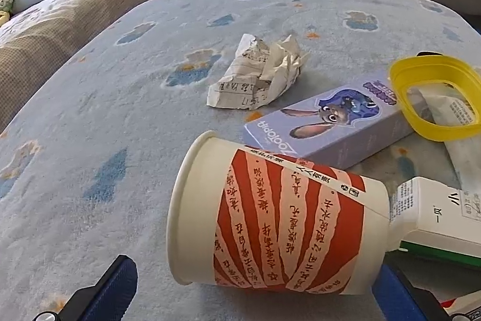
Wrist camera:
The width of the paper cup is 5.3 centimeters.
The white-green carton at pixel x=437, y=221 lies at a distance from the paper cup at pixel x=253, y=220 of about 9.4 centimeters.
Between the paper cup and the white-green carton, the nearer to the camera turns out to be the paper cup.
